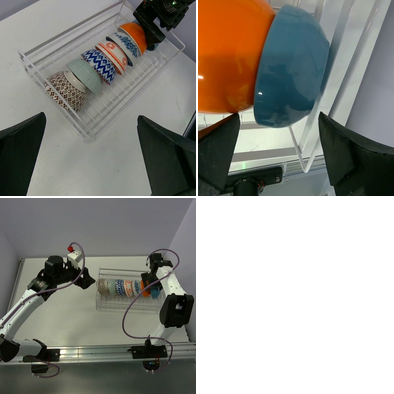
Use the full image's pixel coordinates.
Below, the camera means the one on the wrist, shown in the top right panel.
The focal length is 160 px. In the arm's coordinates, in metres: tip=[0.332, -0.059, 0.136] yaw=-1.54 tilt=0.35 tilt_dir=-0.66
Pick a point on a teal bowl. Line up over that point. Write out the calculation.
Teal bowl: pixel (289, 69)
Spot straight below the gripper: (263, 63)
Error right in the image: about 0.004 m
Error up in the image: about 0.057 m (measured parallel to the ground, though from here the point appears below the landing spot)
Image right, in the arm's axes = (cos(yaw), sin(yaw)) = (cos(-1.54), sin(-1.54)) = (0.031, -1.000)
Image up, in the arm's axes = (-sin(yaw), cos(yaw)) = (1.000, 0.031)
Move = error right * image right + error up * image up = 0.004 * (0.031, -1.000) + 0.057 * (1.000, 0.031) = (0.057, -0.002) m
New position = tip + move = (0.332, -0.059) + (0.057, -0.002) = (0.389, -0.061) m
Distance to move = sqrt(0.057^2 + (-0.002)^2) = 0.057 m
Lined up to begin with (within 0.02 m)? 0.057 >= 0.02, so no
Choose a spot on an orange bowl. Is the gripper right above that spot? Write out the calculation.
Orange bowl: pixel (215, 57)
Spot straight below the gripper: (263, 63)
Error right in the image: about -0.038 m
Error up in the image: about 0.066 m
Image right, in the arm's axes = (cos(yaw), sin(yaw)) = (cos(-1.54), sin(-1.54)) = (0.031, -1.000)
Image up, in the arm's axes = (-sin(yaw), cos(yaw)) = (1.000, 0.031)
Move = error right * image right + error up * image up = -0.038 * (0.031, -1.000) + 0.066 * (1.000, 0.031) = (0.065, 0.040) m
New position = tip + move = (0.332, -0.059) + (0.065, 0.040) = (0.397, -0.019) m
Distance to move = sqrt(0.065^2 + 0.040^2) = 0.076 m
Lined up (within 0.02 m)? 0.076 >= 0.02, so no
